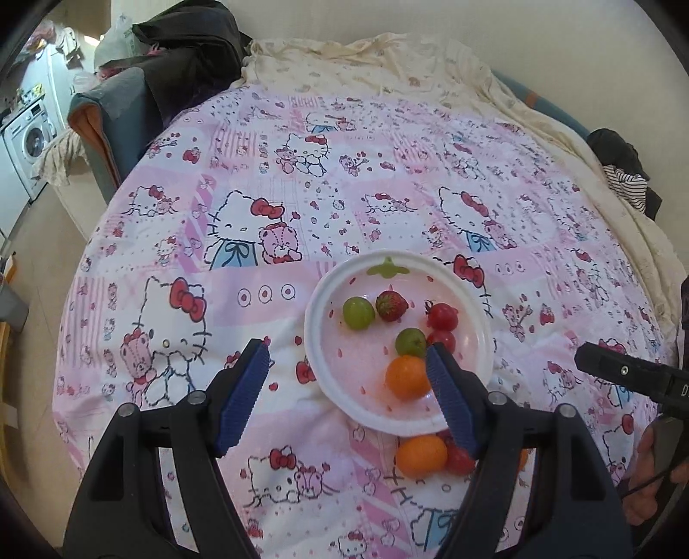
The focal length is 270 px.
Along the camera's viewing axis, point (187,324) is 21 cm out.
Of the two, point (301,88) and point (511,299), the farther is point (301,88).
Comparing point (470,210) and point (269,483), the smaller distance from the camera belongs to point (269,483).
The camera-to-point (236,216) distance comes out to 30 cm.
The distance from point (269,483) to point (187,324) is 16 cm.
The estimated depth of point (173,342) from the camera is 20 cm.
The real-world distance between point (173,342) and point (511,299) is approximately 39 cm.
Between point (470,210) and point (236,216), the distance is 35 cm.
